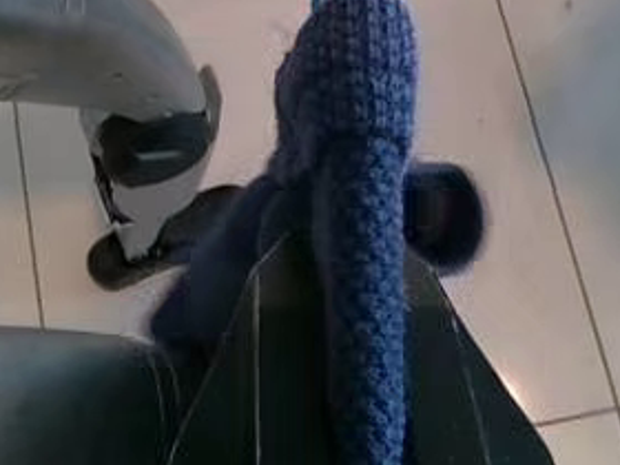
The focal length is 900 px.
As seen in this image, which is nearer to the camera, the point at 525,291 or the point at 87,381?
the point at 87,381

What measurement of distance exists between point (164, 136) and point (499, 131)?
0.360 meters

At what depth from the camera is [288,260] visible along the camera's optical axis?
0.083m

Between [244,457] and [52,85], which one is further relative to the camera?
[52,85]

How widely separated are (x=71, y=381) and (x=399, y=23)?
294mm

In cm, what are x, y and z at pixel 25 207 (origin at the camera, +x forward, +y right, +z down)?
(80.5, -25.7, -2.3)

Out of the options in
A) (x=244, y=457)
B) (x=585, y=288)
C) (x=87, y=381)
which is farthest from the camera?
(x=585, y=288)

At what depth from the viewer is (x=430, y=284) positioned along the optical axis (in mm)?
85

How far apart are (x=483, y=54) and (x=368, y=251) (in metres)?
0.788

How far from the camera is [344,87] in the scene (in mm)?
74

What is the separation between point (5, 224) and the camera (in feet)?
2.630

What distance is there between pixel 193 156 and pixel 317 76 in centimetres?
54.7

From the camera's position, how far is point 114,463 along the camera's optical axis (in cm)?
35.3

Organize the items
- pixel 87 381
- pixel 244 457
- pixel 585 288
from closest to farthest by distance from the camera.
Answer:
1. pixel 244 457
2. pixel 87 381
3. pixel 585 288

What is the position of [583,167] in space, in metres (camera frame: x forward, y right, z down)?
(0.807, 0.240, -0.059)

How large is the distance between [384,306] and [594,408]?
739mm

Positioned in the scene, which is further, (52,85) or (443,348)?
(52,85)

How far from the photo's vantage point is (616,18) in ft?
2.726

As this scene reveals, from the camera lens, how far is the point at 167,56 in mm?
514

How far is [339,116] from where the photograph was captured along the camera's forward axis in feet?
0.242

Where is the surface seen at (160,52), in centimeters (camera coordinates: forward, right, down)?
(50.5, -8.5, -10.3)

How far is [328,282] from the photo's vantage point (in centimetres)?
7.4

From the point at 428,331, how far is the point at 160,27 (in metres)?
0.457
